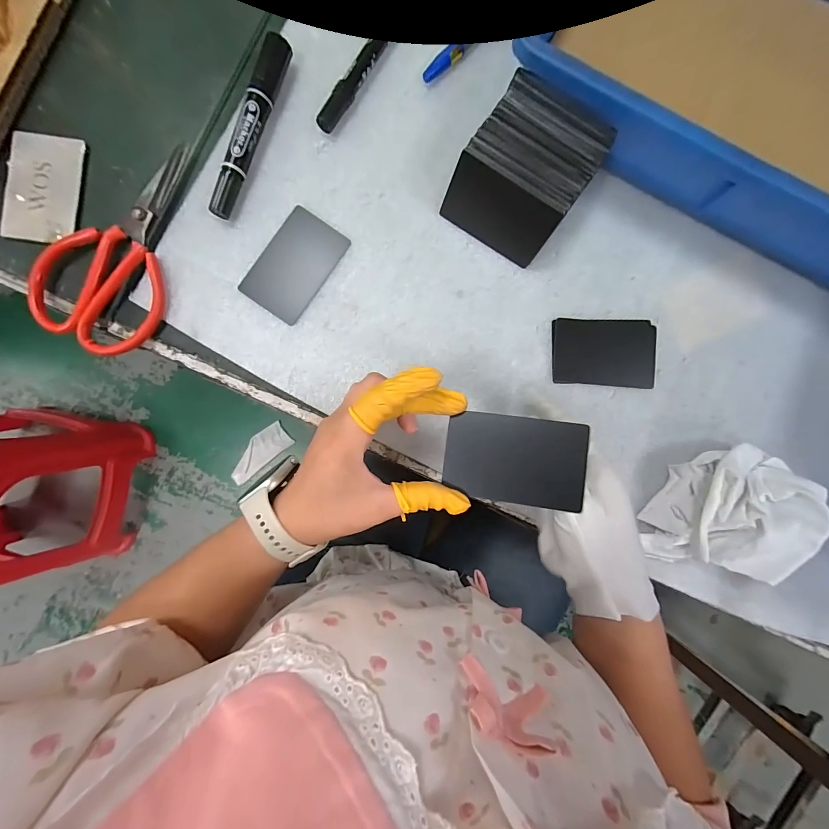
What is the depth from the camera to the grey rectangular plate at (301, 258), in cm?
29.5
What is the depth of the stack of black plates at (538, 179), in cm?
28.0
